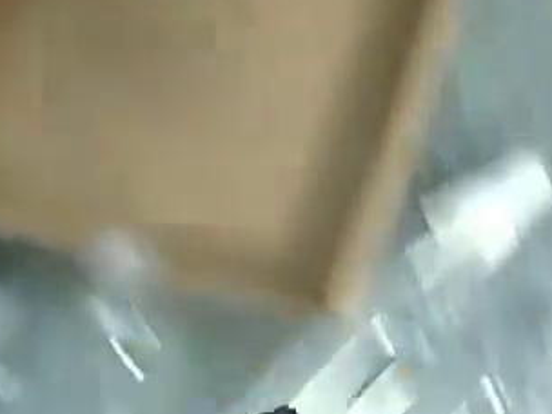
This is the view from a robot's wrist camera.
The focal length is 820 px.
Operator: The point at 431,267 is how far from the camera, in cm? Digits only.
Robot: 27.3
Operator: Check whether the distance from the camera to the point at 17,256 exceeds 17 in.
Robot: nope
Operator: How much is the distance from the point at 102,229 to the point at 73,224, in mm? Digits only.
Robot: 10
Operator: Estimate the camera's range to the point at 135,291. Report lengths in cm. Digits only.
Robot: 28.2
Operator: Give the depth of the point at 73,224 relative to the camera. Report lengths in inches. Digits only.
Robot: 11.2
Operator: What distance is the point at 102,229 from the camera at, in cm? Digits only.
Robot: 28.4
